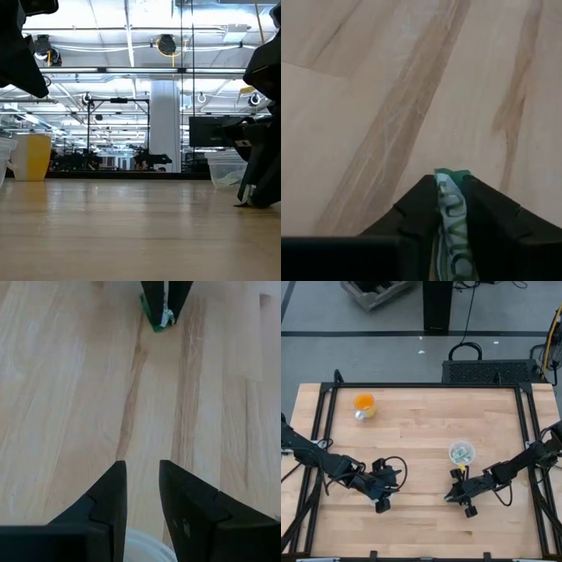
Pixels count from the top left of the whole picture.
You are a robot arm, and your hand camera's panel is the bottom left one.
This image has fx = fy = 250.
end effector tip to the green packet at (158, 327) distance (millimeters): 197
